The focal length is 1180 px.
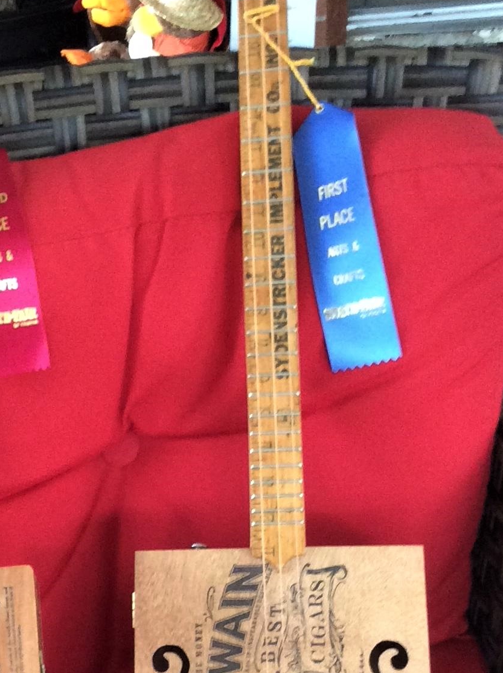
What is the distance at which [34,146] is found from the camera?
1055 millimetres

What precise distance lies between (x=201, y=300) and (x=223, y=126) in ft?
0.49

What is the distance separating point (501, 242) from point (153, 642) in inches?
17.4

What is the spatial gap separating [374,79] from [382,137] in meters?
0.12

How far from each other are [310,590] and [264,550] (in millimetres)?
50

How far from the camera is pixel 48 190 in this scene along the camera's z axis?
0.96m

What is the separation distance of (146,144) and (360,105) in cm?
22

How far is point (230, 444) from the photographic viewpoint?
104cm

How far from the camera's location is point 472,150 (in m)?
1.02

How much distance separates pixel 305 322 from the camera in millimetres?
1003

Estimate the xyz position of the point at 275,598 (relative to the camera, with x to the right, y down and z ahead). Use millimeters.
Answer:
(20, 216, 961)

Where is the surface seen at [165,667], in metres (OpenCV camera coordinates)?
(-0.07, 0.27, 0.95)

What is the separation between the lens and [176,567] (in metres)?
0.97

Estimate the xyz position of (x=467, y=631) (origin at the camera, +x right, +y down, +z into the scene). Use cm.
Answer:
(21, 29, 116)

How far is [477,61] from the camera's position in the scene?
1125 millimetres

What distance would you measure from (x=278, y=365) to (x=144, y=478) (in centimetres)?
17

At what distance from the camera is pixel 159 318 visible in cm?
98

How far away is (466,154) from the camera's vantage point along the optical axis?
1015mm

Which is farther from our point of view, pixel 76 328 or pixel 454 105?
pixel 454 105
